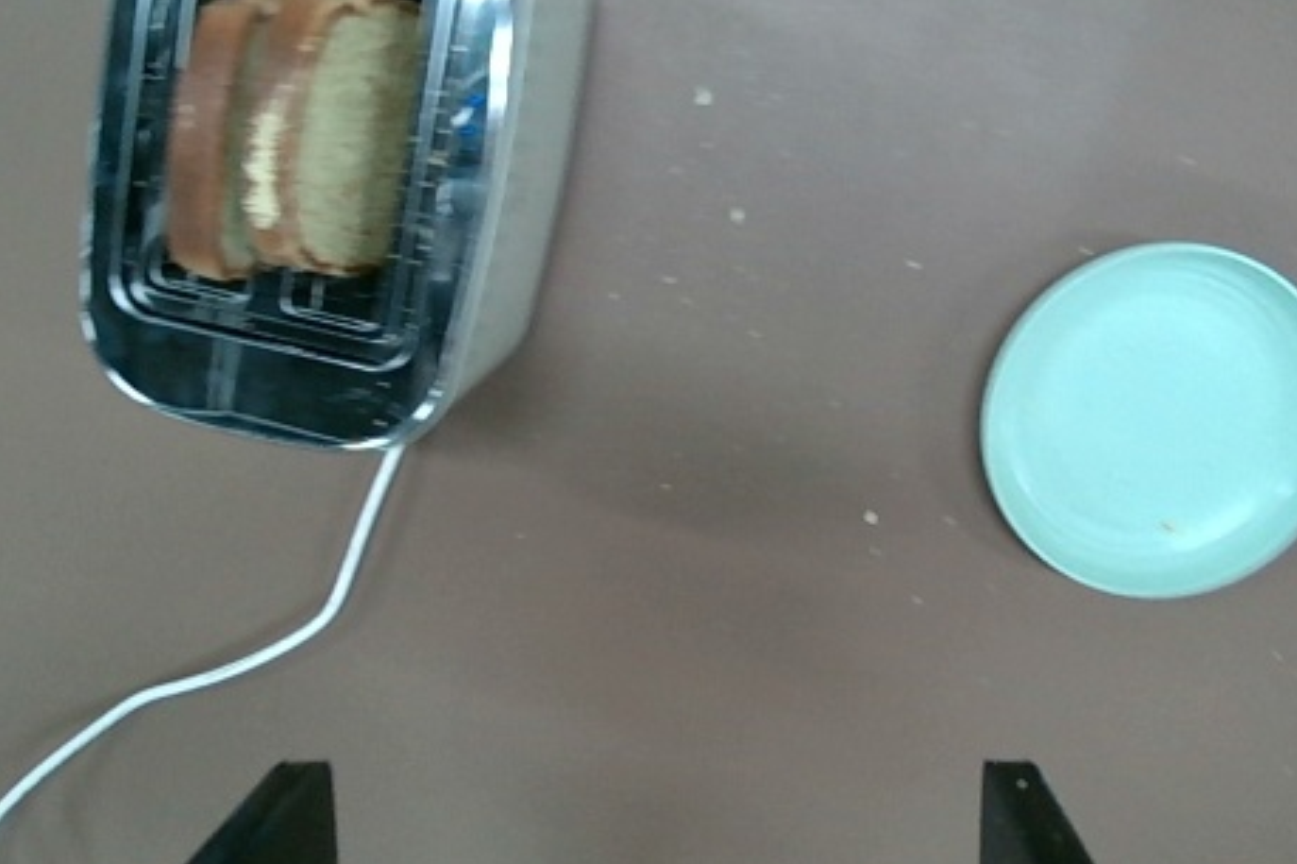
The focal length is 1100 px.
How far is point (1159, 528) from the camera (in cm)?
62.3
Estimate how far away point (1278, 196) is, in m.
0.594
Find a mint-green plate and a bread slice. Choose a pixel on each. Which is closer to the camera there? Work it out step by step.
Mint-green plate: pixel (1165, 415), depth ≈ 61.0 cm
Bread slice: pixel (341, 46), depth ≈ 38.8 cm
Depths: 38.8 < 61.0
Closer: bread slice
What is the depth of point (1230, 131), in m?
0.587
